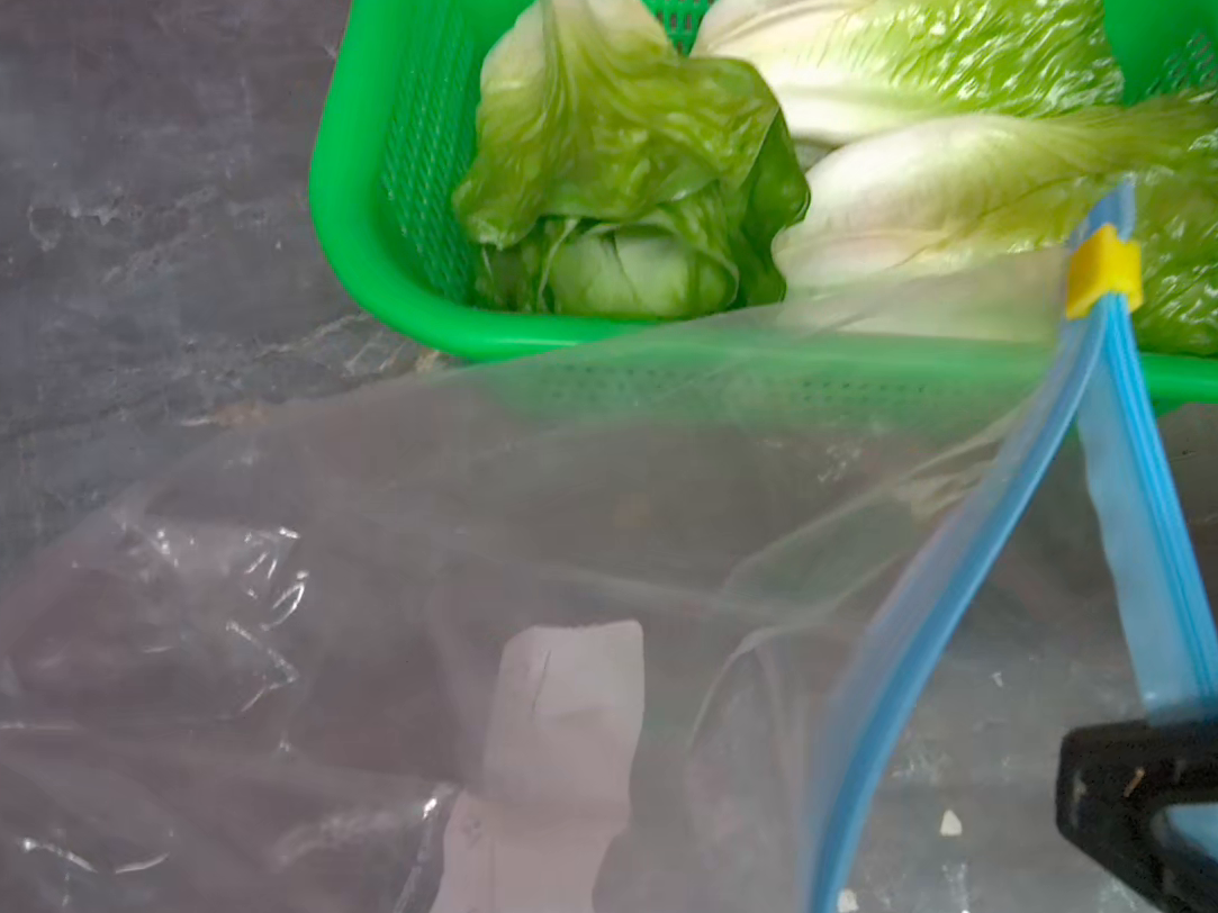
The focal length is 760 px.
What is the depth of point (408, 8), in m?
0.287
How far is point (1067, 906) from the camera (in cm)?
27.8
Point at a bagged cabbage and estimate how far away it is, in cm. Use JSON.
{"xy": [632, 191], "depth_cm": 24.2}
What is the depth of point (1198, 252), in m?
0.254
